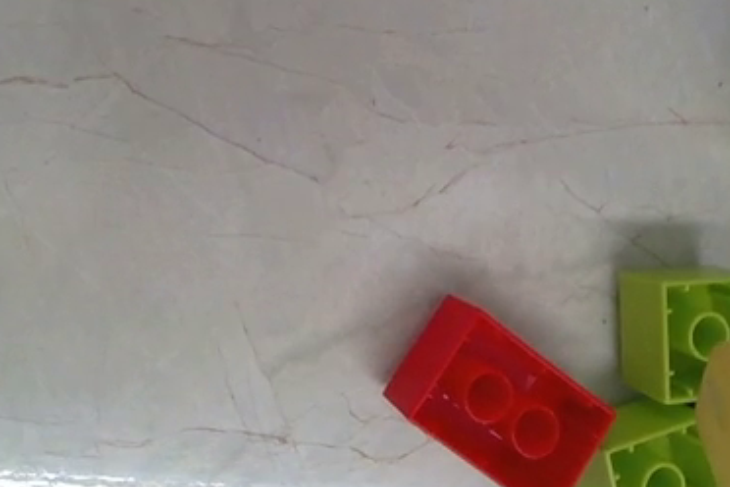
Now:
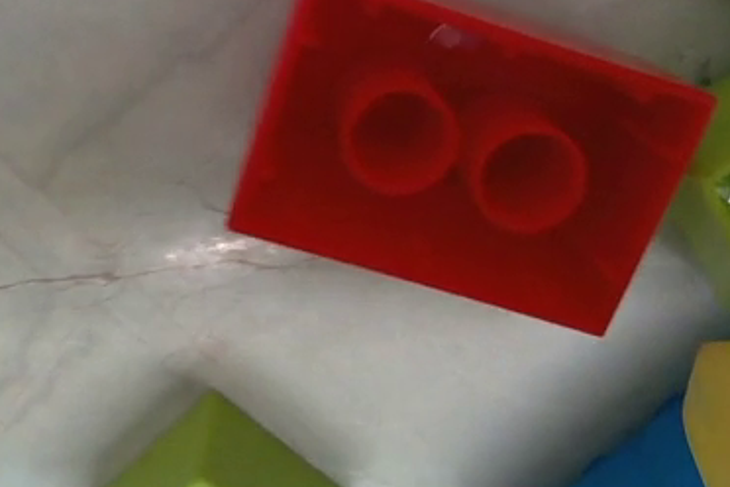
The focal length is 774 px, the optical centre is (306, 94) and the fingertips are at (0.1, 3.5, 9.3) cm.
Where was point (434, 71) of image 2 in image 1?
[507, 368]
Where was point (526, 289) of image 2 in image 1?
out of view
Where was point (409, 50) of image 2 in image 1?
[500, 355]
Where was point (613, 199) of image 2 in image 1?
[566, 451]
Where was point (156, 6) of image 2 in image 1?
[362, 296]
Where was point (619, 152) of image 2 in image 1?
[573, 428]
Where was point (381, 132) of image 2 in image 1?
[480, 391]
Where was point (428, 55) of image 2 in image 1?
[506, 360]
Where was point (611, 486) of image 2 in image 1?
out of view
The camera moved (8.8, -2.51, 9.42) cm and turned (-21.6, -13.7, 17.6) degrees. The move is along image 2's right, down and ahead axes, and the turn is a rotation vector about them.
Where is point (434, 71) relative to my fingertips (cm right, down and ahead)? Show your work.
Match in image 1: (507, 368)
Lens distortion: small
With the camera's turn undone = (507, 368) rotated by (21.6, 13.7, -17.6) degrees = (741, -26)
Shift in x = 741 - 434 = 307 px
Pixels from centre = 741 - 306 = 435 px
Depth = (focal length × move right - pixels from centre × move ahead) / shift = (774 × 8.8 - 435 × 9.42) / 307 = (6811.2 - 4097.7) / 307 = 2713.5 / 307 = 8.8 cm
Right of the camera = (x - centre x) × depth / focal length = (434 - 306) × 8.8 / 774 = 1.5 cm
Down from the camera = (y - centre y) × depth / focal length = (71 - 94) × 8.8 / 774 = -0.3 cm
Offset = (right, down, depth) - fingertips = (1.5, -0.3, 8.8) - (0.1, 3.5, 9.3) = (1.4, -3.8, -0.5) cm
Would the fingertips close on that exact spot? no
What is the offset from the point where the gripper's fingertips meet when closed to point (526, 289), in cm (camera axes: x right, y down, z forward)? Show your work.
Match in image 1: out of view, so can't triangulate
Depth ≈ 9.2 cm
Right of the camera = (x - centre x) × depth / focal length = (526 - 306) × 9.2 / 774 = 2.6 cm
Down from the camera = (y - centre y) × depth / focal length = (289 - 94) × 9.2 / 774 = 2.3 cm
Offset = (right, down, depth) - fingertips = (2.6, 2.3, 9.2) - (0.1, 3.5, 9.3) = (2.5, -1.2, -0.1) cm
Would the fingertips close on that exact spot? maybe
